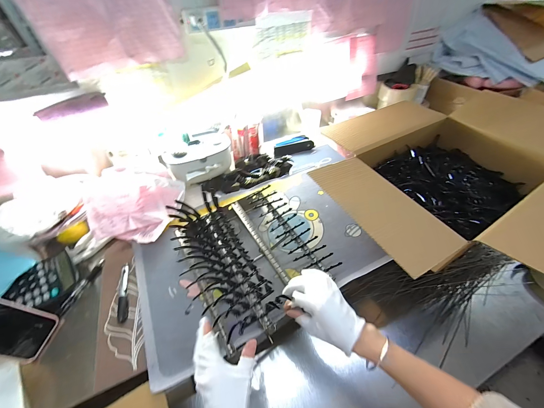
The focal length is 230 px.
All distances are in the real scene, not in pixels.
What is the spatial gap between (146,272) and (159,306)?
0.317ft

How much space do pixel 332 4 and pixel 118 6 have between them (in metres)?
0.606

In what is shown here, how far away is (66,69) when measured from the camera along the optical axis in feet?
1.807

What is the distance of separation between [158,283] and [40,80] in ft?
1.979

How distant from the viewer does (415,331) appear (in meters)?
0.579

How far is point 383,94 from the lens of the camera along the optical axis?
3.227ft

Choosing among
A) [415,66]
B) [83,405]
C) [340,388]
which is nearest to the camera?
[83,405]

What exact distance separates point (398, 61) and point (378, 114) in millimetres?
390

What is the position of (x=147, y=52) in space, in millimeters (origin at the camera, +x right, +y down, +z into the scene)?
(-332, -404, 612)

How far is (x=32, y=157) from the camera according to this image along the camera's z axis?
0.618 meters

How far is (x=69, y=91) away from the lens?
0.605m

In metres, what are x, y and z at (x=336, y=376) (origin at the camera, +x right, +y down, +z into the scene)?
(0.180, 0.479, 0.635)

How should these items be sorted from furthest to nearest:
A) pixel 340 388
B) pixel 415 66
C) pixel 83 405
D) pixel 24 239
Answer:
pixel 415 66 → pixel 340 388 → pixel 24 239 → pixel 83 405

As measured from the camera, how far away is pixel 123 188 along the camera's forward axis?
611 mm

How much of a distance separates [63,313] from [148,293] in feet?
0.573

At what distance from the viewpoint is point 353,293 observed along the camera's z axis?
0.686 m

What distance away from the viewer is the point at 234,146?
819mm

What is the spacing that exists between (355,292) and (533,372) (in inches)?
46.44

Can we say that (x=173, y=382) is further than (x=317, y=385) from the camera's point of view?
No

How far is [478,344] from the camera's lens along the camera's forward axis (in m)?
0.552

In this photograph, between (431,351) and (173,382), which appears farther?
(431,351)

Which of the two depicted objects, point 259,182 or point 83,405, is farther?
point 259,182

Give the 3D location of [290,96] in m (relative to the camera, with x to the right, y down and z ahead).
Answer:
(0.073, -0.422, 0.896)
